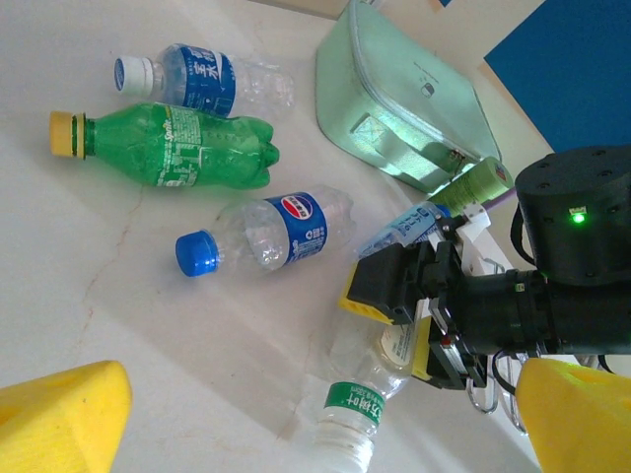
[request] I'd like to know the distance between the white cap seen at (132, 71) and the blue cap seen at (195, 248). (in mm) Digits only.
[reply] 154
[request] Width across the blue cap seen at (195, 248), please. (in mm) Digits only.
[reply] 27
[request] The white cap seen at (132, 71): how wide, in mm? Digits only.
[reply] 30
